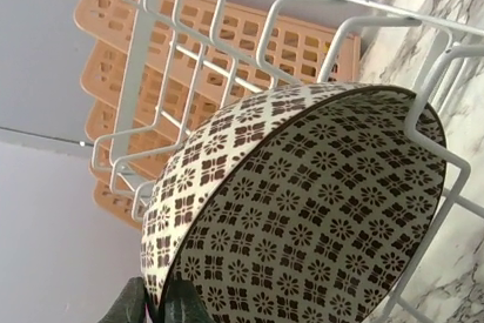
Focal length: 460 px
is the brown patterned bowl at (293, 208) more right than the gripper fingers Yes.
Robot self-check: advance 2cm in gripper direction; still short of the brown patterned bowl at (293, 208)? Yes.
